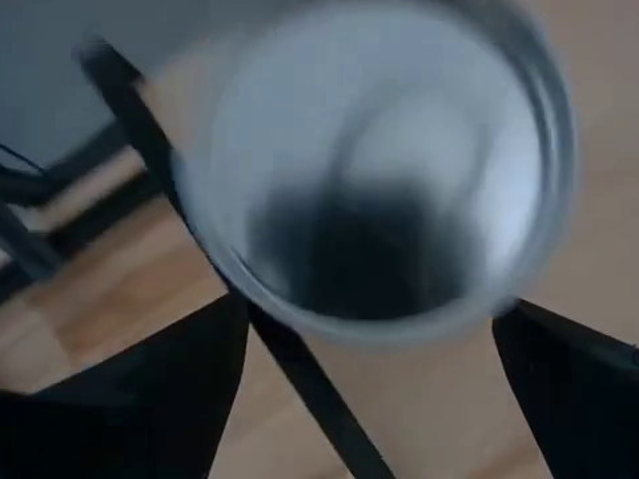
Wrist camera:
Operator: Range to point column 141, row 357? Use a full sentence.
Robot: The distance from the camera to point column 141, row 357 is 0.070 m.
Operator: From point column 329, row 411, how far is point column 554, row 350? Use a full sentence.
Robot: A string stretched from point column 329, row 411 to point column 554, row 350 would measure 0.076 m.
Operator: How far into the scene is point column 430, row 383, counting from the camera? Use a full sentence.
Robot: The distance between the lens and point column 430, row 383 is 0.311 m.
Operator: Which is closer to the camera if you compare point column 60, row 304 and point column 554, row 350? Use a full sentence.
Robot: From the camera's viewpoint, the closer of point column 60, row 304 and point column 554, row 350 is point column 554, row 350.
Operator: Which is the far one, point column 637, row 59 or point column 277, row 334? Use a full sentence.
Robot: Seen from the camera, of point column 637, row 59 and point column 277, row 334 the further one is point column 637, row 59.
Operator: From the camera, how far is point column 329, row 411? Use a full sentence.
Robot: The distance between the lens and point column 329, row 411 is 0.135 m.
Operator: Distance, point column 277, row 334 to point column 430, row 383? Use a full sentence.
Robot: The real-world distance between point column 277, row 334 and point column 430, row 383 is approximately 0.212 m.
